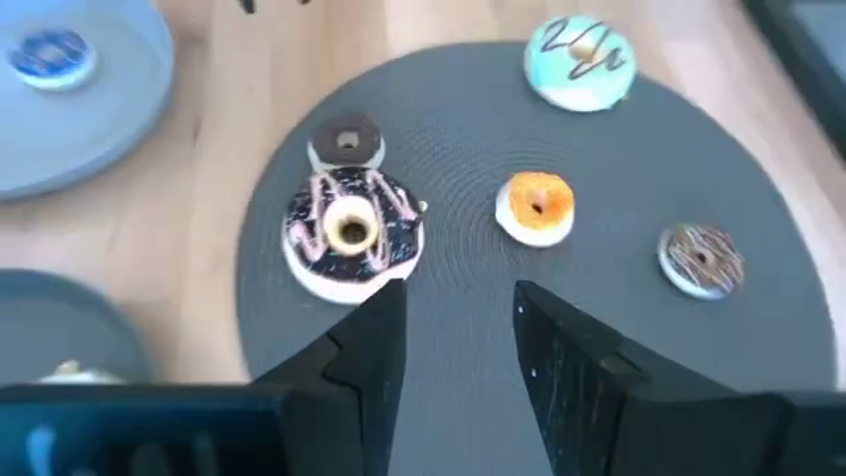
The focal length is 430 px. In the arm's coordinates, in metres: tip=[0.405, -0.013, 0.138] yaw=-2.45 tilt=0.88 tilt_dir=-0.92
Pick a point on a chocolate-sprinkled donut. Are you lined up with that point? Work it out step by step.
Chocolate-sprinkled donut: pixel (701, 259)
Going straight down, the gripper lands at: (428, 403)
Gap right in the image ≈ 0.166 m
Gap up in the image ≈ 0.080 m
Image right, in the arm's axes = (cos(yaw), sin(yaw)) = (cos(-2.45), sin(-2.45)) = (-0.770, -0.638)
Image up, in the arm's axes = (-sin(yaw), cos(yaw)) = (0.638, -0.770)
Move = gap right × image right + gap up × image up = 0.166 × (-0.770, -0.638) + 0.080 × (0.638, -0.770) = (-0.077, -0.168) m
Target = tip + move = (0.405, -0.013) + (-0.077, -0.168) = (0.328, -0.181) m
Distance to move = √((-0.077)² + (-0.168)²) = 0.185 m
Lined up (within 0.02 m)? 0.185 ≥ 0.02, so no
